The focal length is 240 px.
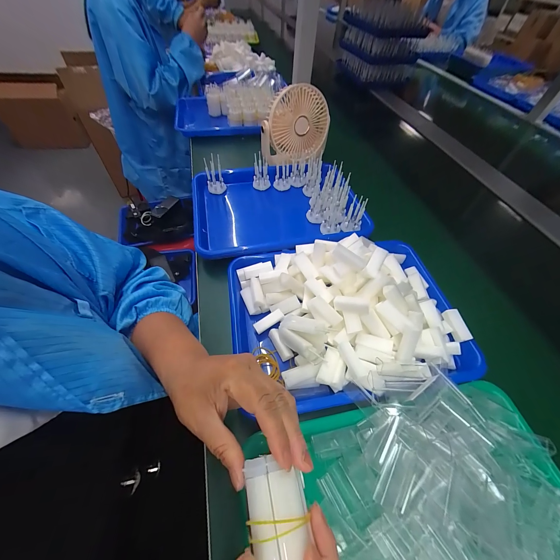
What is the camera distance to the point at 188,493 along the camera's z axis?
25.0 cm

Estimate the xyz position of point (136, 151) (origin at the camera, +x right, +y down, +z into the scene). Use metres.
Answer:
(-0.579, -0.517, 0.986)

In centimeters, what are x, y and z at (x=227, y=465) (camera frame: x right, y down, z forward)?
(-3.8, 13.4, 17.7)

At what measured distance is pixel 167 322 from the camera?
0.288 metres

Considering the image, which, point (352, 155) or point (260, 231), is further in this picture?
point (352, 155)

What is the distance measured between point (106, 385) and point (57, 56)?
1.864m

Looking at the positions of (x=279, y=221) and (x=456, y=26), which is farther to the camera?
(x=456, y=26)

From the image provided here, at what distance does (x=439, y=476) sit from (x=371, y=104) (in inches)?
49.30

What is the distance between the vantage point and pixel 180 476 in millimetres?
254

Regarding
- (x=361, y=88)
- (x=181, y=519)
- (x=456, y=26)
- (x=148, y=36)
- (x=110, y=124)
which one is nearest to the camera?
(x=181, y=519)

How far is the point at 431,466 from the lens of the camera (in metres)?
0.237

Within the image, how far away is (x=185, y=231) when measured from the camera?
3.033 feet

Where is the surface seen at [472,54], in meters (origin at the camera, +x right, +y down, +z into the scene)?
(0.875, -1.023, 1.108)

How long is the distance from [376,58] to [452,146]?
53.4 cm

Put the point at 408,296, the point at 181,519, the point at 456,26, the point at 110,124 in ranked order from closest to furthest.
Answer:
the point at 181,519 → the point at 408,296 → the point at 110,124 → the point at 456,26

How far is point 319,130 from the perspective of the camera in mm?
587

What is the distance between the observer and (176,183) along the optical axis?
3.578 feet

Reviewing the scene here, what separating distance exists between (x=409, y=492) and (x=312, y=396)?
0.402 ft

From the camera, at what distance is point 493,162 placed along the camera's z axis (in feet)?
3.400

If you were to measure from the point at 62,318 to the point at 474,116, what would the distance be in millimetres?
1794

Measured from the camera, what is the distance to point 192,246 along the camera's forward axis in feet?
3.044

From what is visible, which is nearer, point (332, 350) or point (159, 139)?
point (332, 350)

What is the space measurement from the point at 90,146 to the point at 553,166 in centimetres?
261.6
